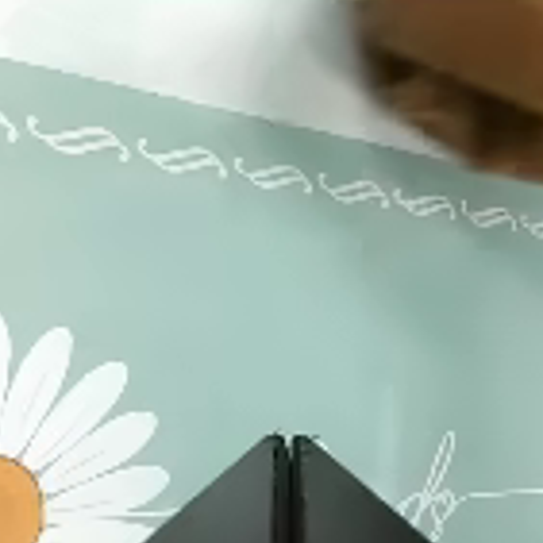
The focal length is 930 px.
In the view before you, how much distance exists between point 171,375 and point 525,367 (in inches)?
6.47

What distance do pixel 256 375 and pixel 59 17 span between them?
0.13 m

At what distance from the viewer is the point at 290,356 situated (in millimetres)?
322

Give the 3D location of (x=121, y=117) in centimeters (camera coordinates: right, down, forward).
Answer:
(-4.6, -4.7, 28.8)

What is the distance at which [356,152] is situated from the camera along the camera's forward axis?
0.34m

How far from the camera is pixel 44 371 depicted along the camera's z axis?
0.902 feet

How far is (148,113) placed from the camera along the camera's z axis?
293mm

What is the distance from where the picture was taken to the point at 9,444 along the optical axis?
26.9 centimetres

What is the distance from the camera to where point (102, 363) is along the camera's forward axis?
285 mm

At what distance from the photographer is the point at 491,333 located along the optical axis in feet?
1.23

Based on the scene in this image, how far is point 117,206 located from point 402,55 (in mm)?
119

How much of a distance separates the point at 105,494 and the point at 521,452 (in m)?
0.19

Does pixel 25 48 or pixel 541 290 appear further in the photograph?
pixel 541 290

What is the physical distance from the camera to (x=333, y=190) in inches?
13.04

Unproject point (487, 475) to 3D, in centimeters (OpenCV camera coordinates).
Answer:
(8.8, 8.4, 37.3)

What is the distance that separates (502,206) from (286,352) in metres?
0.12

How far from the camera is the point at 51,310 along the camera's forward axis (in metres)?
0.28

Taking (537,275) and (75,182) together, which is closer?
(75,182)

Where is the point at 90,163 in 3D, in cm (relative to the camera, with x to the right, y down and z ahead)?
(-5.4, -3.2, 28.3)

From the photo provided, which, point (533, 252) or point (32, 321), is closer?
point (32, 321)

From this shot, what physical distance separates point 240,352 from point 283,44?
106 mm
